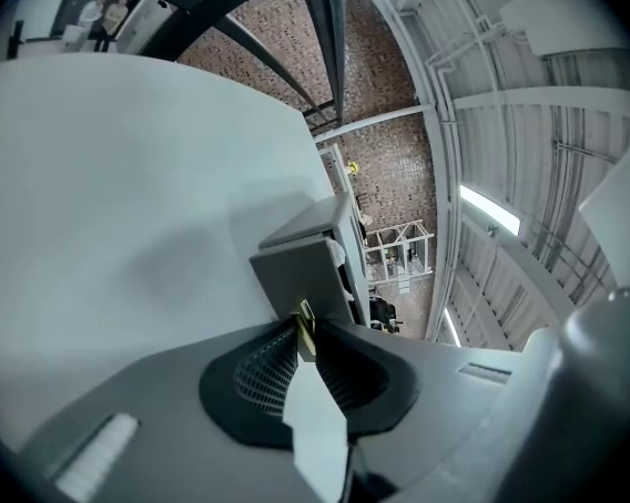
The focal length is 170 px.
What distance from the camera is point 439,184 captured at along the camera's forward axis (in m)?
2.615

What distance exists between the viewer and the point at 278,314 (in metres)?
0.137

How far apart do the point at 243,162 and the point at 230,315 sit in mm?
127

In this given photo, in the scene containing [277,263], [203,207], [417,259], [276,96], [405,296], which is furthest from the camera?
[405,296]

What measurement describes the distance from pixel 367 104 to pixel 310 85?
99.9 cm

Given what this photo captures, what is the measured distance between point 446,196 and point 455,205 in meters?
0.282

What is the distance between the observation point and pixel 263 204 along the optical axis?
14.9 centimetres

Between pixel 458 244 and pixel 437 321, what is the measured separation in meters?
3.166

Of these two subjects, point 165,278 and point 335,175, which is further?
point 335,175

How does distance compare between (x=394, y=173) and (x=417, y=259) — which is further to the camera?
(x=417, y=259)

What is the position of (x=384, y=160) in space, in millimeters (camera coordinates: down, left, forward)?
(-1582, -1229, 2584)

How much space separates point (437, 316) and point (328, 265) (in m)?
6.311

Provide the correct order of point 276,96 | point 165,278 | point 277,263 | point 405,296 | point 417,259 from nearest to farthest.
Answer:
point 165,278 < point 277,263 < point 276,96 < point 417,259 < point 405,296

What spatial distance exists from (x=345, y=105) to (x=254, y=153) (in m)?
3.082

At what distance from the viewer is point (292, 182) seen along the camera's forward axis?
228 millimetres

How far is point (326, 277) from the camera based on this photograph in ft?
0.383

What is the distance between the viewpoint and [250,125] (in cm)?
15.1

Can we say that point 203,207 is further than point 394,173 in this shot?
No

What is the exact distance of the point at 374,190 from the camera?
292.5 cm

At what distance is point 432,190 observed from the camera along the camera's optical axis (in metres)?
2.743

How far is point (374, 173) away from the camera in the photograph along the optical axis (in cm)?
274.8

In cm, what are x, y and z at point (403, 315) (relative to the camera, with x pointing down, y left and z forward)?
(199.6, -273.5, 477.0)

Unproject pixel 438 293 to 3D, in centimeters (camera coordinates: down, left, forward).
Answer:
(119.7, -346.0, 409.8)
